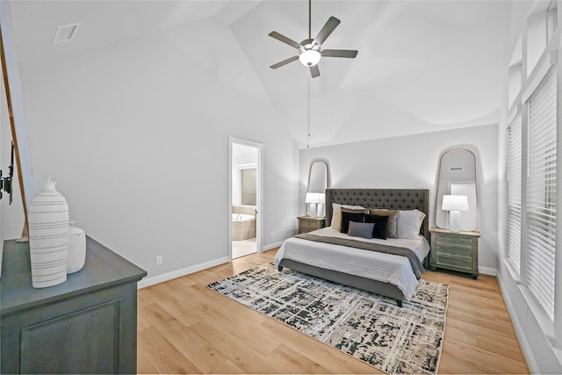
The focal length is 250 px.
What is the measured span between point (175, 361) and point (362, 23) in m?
4.00

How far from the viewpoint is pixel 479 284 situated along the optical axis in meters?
3.38

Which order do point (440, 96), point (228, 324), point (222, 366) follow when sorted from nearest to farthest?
1. point (222, 366)
2. point (228, 324)
3. point (440, 96)

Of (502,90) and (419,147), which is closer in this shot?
(502,90)

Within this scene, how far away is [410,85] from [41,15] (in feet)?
13.2

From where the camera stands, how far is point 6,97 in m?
0.97

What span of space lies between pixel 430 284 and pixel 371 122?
2.76 m

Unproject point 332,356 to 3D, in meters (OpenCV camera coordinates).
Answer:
(0.41, 1.34, 1.96)

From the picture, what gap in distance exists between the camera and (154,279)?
10.8ft

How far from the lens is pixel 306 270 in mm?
3453

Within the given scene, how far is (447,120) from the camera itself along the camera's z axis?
12.9 ft

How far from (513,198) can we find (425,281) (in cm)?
149

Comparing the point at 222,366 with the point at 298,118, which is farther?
the point at 298,118

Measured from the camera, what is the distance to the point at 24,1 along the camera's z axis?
1.36m

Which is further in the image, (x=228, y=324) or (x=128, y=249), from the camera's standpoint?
(x=128, y=249)

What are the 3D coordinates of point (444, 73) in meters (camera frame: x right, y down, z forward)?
(2.20, -1.53, 3.30)

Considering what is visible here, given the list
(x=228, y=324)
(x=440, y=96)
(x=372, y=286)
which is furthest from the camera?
(x=440, y=96)

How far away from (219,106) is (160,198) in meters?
1.75

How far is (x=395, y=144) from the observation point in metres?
4.54

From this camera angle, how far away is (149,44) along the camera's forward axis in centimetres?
319

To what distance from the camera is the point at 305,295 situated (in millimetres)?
2973

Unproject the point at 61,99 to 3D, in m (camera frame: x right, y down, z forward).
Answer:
(-2.25, -0.90, 2.53)

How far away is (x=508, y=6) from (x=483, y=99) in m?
1.26
